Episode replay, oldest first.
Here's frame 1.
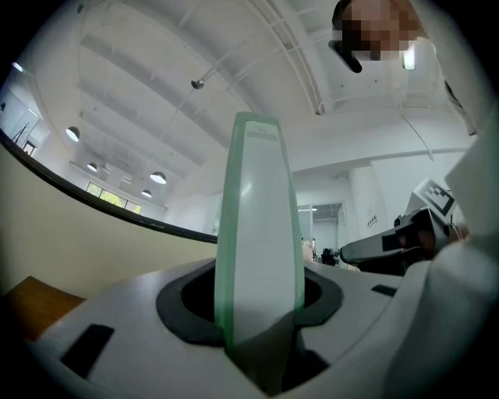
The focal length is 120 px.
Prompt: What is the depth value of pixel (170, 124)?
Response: The depth of pixel (170, 124) is 2.63 m.

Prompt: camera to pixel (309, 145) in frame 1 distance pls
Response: The camera's distance to pixel (309, 145) in frame 1 comes out to 1.74 m.

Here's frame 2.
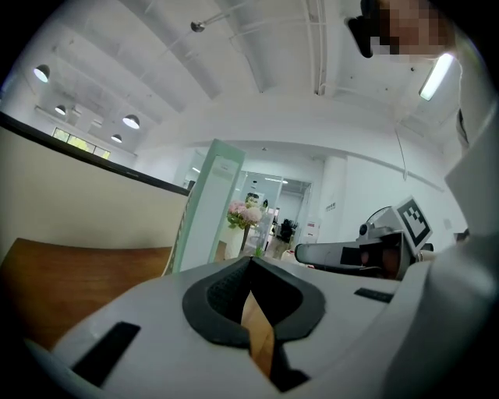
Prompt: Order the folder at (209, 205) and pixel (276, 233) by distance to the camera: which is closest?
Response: Checking the folder at (209, 205) against pixel (276, 233), the one with less depth is the folder at (209, 205).

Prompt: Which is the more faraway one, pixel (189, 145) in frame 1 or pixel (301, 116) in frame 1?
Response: Looking at pixel (189, 145) in frame 1 and pixel (301, 116) in frame 1, the one further back is pixel (189, 145) in frame 1.

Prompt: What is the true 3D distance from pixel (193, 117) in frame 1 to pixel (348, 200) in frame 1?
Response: From pixel (193, 117) in frame 1 to pixel (348, 200) in frame 1 it is 4.72 m.

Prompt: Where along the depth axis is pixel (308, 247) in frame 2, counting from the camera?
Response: The camera is separated from pixel (308, 247) in frame 2 by 0.13 m.

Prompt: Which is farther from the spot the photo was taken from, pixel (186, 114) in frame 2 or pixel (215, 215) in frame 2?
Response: In terms of distance to the camera, between pixel (186, 114) in frame 2 and pixel (215, 215) in frame 2 the larger belongs to pixel (186, 114) in frame 2.

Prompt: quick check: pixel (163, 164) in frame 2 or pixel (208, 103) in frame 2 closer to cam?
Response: Comparing pixel (163, 164) in frame 2 and pixel (208, 103) in frame 2, the smaller distance from the camera belongs to pixel (208, 103) in frame 2.

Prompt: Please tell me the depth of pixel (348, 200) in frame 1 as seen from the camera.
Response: The camera is separated from pixel (348, 200) in frame 1 by 2.71 m.

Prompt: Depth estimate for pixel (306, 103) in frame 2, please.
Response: Pixel (306, 103) in frame 2 is at a depth of 1.65 m.

